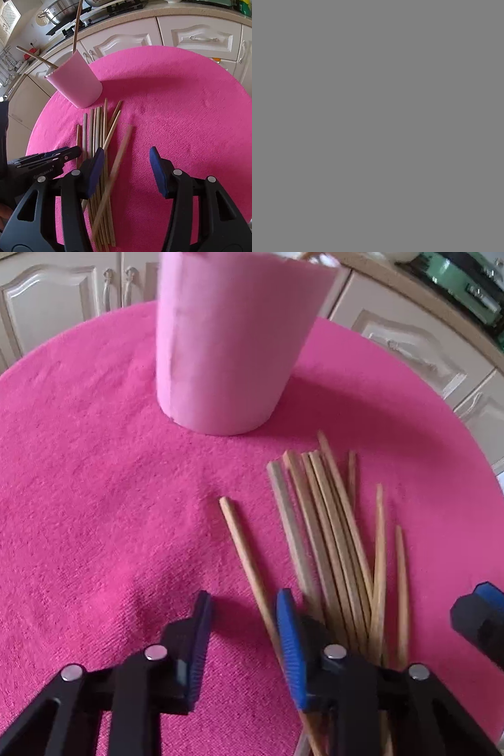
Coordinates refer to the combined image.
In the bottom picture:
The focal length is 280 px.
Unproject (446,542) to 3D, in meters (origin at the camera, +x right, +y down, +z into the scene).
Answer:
(0.149, 0.026, 0.176)

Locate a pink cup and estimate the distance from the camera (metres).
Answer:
(226, 344), 0.107 metres

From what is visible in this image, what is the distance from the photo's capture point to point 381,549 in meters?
0.149

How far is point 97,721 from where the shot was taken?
0.055 meters

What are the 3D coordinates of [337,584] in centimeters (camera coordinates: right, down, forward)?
(4.2, 3.9, 13.0)

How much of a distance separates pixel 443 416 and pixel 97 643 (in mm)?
366

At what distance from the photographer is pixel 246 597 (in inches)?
4.93

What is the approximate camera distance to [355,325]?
0.446 meters

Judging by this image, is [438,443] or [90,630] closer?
[90,630]

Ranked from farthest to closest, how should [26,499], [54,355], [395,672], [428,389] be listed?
[428,389], [54,355], [26,499], [395,672]

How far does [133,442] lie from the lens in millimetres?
147

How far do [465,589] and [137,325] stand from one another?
348mm

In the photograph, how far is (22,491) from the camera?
11.8cm

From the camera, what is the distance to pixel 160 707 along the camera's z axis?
0.059 meters

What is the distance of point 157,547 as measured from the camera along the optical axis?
0.410 feet

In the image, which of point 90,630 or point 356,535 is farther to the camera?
point 356,535

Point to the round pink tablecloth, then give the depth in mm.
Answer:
[57,519], 118 mm

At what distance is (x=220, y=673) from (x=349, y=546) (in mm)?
90

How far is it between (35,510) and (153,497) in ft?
0.219
